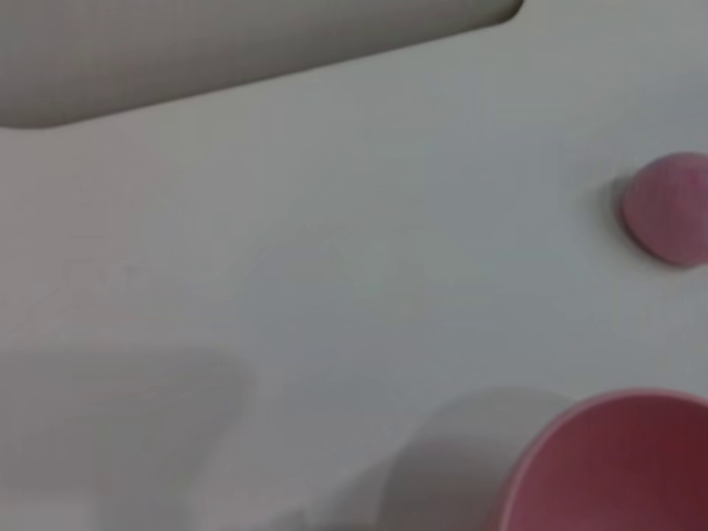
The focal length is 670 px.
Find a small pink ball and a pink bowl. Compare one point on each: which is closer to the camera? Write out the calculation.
Small pink ball: pixel (665, 201), depth ~ 35.8 cm
Pink bowl: pixel (621, 464), depth ~ 26.0 cm
Depths: 26.0 < 35.8
Closer to the camera: pink bowl
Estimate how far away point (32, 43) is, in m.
0.310
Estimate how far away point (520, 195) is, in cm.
37.5
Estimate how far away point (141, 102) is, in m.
0.372
